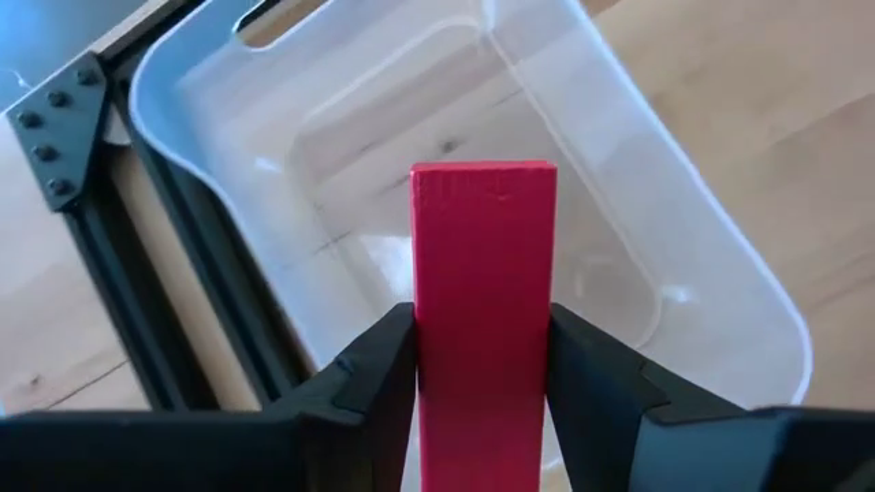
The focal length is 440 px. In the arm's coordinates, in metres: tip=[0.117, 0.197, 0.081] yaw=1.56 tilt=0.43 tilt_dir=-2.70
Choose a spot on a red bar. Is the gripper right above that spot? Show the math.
Red bar: at (486, 293)
Where the gripper would land: (481, 327)
Offset right in the picture ≈ 0.003 m
Offset up in the picture ≈ 0.009 m
Picture right, in the arm's axes = (cos(yaw), sin(yaw)) = (cos(1.56), sin(1.56)) = (0.011, 1.000)
Picture up, in the arm's axes = (-sin(yaw), cos(yaw)) = (-1.000, 0.011)
Move = offset right · picture right + offset up · picture up = 0.003 · (0.011, 1.000) + 0.009 · (-1.000, 0.011) = (-0.009, 0.003) m
Target = tip + move = (0.117, 0.197) + (-0.009, 0.003) = (0.108, 0.200) m
Length of the move = √((-0.009)² + 0.003²) = 0.009 m
Lined up (within 0.02 m)? 0.009 < 0.02, so yes
